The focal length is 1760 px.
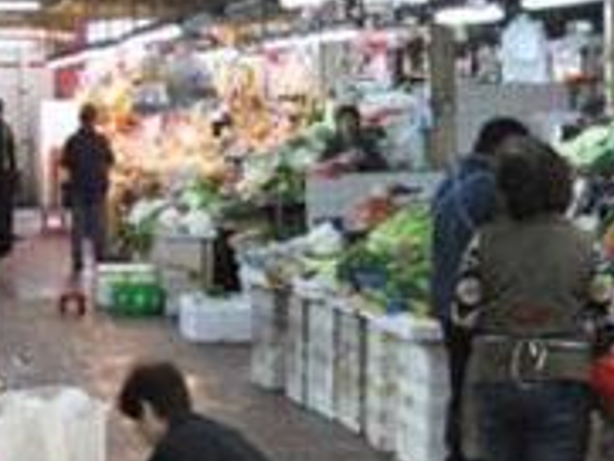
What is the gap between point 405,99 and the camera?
17682 millimetres

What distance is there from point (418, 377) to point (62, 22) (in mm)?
28673

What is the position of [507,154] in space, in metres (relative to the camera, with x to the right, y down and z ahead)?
(0.73, -0.28, 6.40)

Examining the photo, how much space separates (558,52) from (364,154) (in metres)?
4.97

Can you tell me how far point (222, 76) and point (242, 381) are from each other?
13300 mm

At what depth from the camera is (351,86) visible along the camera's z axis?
21037 millimetres

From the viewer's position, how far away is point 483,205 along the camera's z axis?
815 centimetres

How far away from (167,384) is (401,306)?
373 centimetres

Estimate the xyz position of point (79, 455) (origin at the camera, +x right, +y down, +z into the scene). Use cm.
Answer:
(-71, 70, 551)

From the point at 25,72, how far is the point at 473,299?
27.0m

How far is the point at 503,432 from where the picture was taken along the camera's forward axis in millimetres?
6385

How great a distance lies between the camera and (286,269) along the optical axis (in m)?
12.2

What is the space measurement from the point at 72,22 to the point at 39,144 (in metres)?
5.56

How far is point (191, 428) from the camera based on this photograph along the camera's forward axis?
6.00 metres

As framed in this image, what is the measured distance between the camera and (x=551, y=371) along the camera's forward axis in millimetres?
6205

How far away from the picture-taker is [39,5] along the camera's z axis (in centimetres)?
2877

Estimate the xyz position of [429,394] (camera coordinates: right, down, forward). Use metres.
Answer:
(0.64, 0.86, 9.23)

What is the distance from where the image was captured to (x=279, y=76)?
24.0m
